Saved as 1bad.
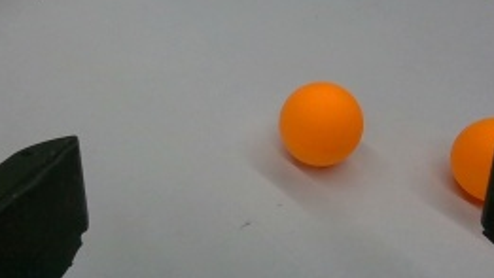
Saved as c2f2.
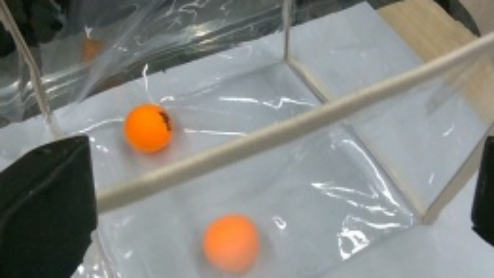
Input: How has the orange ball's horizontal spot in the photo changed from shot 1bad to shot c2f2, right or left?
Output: Left
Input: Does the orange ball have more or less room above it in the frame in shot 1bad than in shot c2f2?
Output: Less
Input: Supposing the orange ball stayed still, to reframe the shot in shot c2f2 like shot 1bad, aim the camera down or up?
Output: Down
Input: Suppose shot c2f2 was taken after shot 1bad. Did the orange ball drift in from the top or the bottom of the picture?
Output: The top
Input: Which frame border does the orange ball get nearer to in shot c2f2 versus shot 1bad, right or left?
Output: Left
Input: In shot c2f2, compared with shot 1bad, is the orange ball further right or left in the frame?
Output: Left
